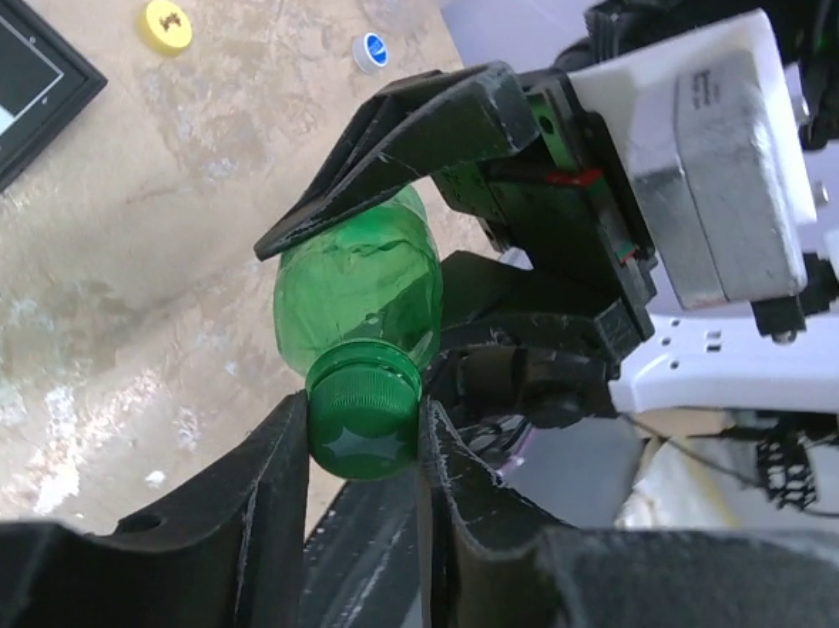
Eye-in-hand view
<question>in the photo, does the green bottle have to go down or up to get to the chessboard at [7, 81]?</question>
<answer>up</answer>
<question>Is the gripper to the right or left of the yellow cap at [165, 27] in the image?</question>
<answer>right</answer>
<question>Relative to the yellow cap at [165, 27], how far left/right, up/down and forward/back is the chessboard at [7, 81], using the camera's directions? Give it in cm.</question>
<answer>left by 4.1, down by 6.5, back by 7.7</answer>
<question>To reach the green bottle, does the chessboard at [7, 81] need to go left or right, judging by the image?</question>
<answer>right</answer>
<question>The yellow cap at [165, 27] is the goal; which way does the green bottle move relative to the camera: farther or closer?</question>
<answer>farther</answer>
